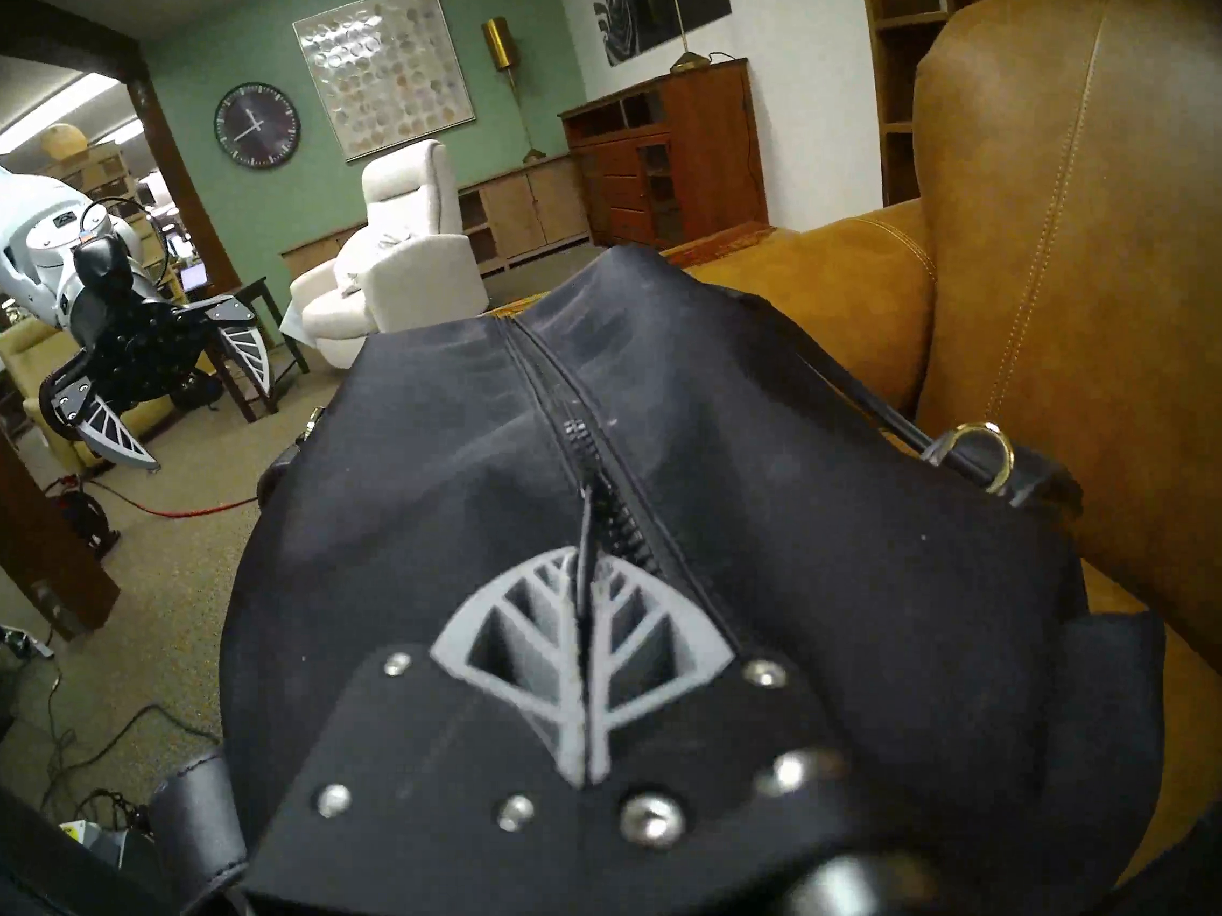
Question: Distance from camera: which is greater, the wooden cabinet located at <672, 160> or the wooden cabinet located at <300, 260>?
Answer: The wooden cabinet located at <300, 260>

